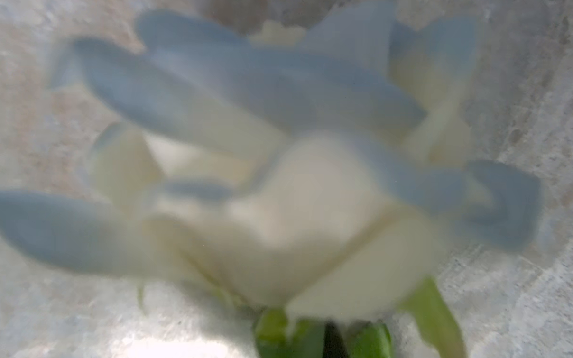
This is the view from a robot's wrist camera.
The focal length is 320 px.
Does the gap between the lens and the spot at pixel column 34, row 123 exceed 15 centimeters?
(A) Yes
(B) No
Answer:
(B) No
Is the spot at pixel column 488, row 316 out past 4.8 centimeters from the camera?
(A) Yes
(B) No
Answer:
(A) Yes
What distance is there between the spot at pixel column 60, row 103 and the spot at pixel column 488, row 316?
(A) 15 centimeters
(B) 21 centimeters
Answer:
(A) 15 centimeters
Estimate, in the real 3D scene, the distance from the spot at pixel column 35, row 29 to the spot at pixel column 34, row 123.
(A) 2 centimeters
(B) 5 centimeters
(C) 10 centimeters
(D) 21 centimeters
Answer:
(A) 2 centimeters
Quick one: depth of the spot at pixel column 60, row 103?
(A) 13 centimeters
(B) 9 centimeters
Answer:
(B) 9 centimeters
